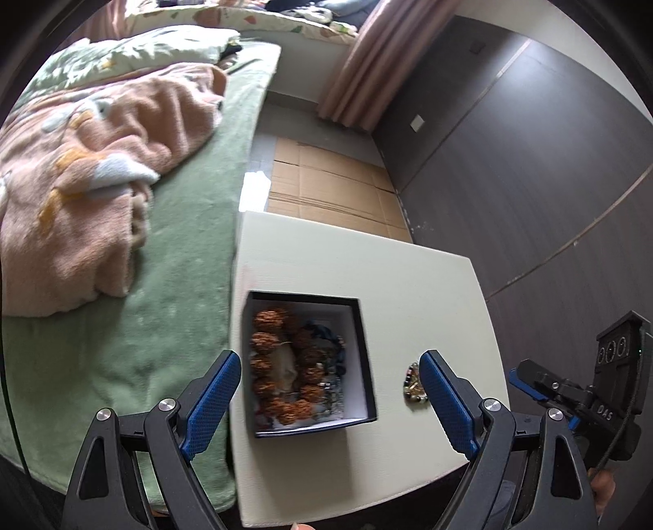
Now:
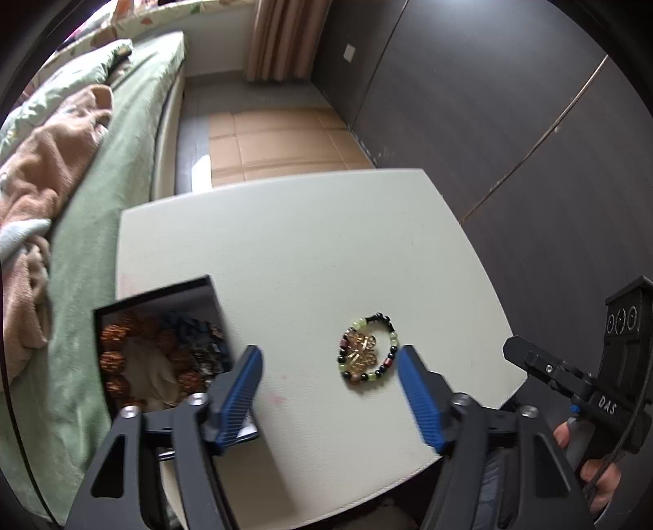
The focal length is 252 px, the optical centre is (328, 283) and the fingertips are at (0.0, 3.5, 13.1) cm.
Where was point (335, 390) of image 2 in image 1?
[398, 404]
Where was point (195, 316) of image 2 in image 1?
[324, 325]
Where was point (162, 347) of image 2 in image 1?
[300, 341]
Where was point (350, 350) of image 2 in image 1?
[413, 378]
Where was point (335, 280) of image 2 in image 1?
[409, 327]
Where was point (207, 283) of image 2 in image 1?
[351, 305]
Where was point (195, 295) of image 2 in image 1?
[331, 309]
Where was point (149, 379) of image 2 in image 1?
[278, 366]
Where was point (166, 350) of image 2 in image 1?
[303, 345]
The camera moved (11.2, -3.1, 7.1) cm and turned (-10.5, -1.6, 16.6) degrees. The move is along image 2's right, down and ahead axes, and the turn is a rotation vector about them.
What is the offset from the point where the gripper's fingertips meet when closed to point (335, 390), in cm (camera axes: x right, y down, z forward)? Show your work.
In image 1: (398, 404)
Lens distortion: too large to triangulate
Estimated depth ≈ 20.4 cm
Right of the camera ≈ 0.6 cm
Down from the camera ≈ 9.2 cm
Offset = (right, down, depth) − fingertips = (0.6, 9.2, 20.4) − (0.0, 3.5, 13.1) = (0.6, 5.7, 7.3) cm
If I closed now, would that point be between the fingertips? no
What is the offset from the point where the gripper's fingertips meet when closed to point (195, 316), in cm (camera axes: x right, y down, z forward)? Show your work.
In image 1: (324, 325)
Lens distortion: too large to triangulate
Estimated depth ≈ 17.5 cm
Right of the camera ≈ -10.3 cm
Down from the camera ≈ 2.5 cm
Offset = (right, down, depth) − fingertips = (-10.3, 2.5, 17.5) − (0.0, 3.5, 13.1) = (-10.3, -1.0, 4.4) cm
If I closed now, would that point be between the fingertips? no
